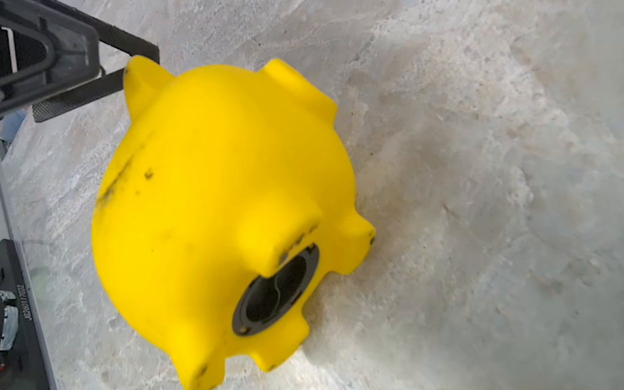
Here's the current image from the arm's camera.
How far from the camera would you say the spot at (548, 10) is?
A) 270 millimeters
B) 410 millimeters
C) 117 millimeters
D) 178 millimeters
D) 178 millimeters

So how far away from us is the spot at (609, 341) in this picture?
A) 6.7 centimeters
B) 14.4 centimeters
B) 14.4 centimeters

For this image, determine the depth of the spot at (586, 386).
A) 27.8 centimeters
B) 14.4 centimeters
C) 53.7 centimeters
B) 14.4 centimeters

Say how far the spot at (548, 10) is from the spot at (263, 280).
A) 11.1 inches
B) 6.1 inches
B) 6.1 inches

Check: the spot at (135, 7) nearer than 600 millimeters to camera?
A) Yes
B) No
A) Yes

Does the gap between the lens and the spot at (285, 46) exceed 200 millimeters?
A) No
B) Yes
B) Yes

